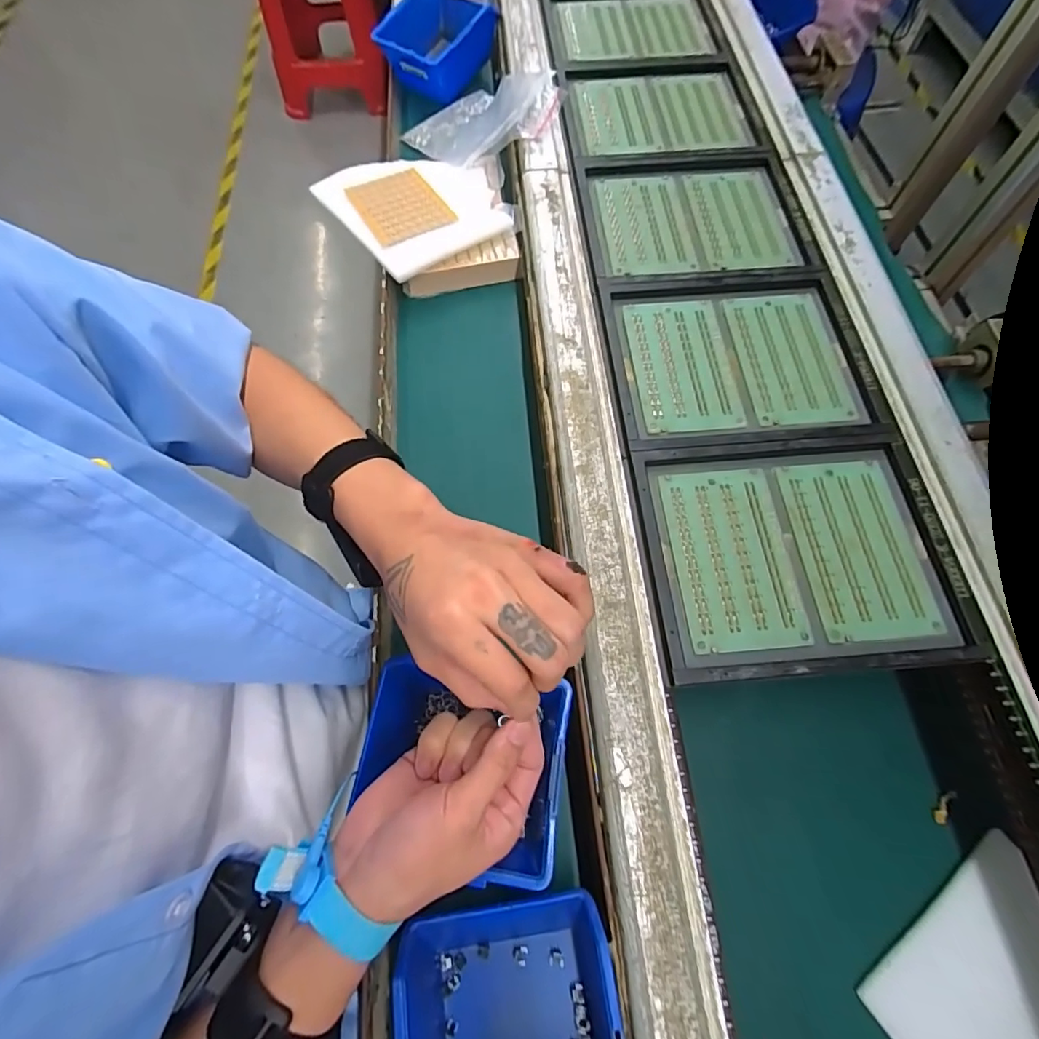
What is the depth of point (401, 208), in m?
0.564
